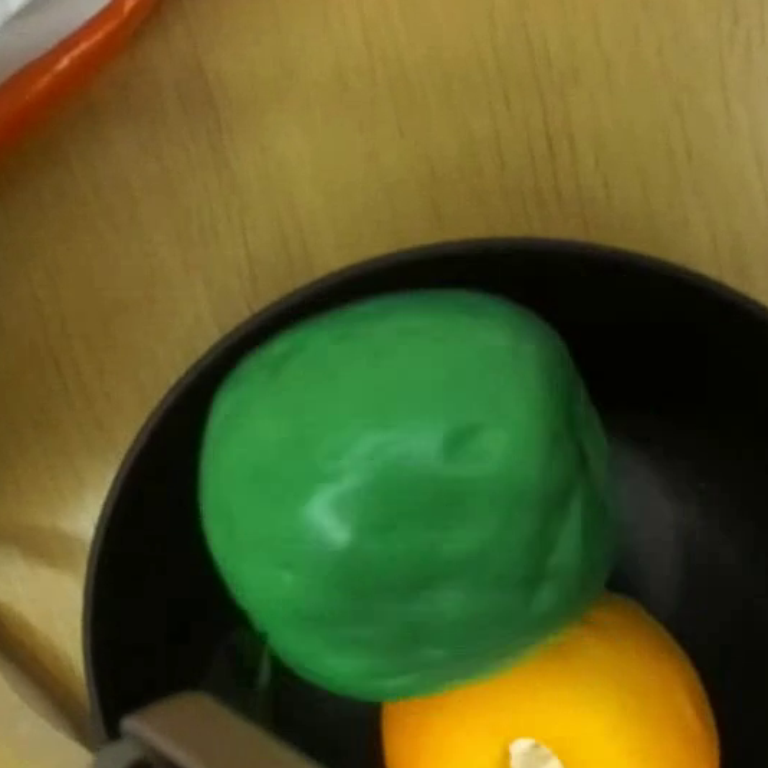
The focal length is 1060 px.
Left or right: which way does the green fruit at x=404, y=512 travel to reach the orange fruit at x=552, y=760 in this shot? right
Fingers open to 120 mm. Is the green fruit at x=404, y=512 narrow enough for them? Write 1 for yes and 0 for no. 1
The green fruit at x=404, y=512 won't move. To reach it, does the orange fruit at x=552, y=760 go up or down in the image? up
